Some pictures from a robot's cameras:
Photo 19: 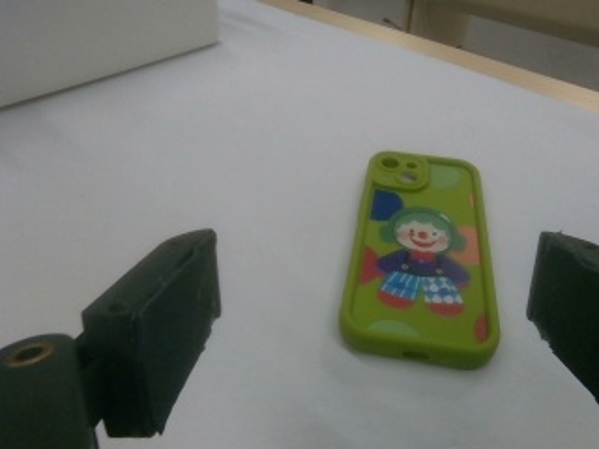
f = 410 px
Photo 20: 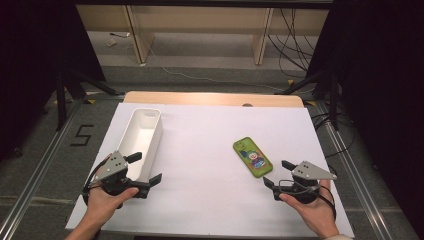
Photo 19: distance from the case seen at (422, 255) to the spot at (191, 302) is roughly 155 mm
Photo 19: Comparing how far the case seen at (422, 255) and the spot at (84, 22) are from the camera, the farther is the spot at (84, 22).
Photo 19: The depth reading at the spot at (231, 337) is 200 mm.
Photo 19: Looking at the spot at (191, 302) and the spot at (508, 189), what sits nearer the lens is the spot at (191, 302).
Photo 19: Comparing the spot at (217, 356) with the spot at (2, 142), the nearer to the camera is the spot at (217, 356).
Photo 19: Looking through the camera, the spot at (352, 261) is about 213 mm away.
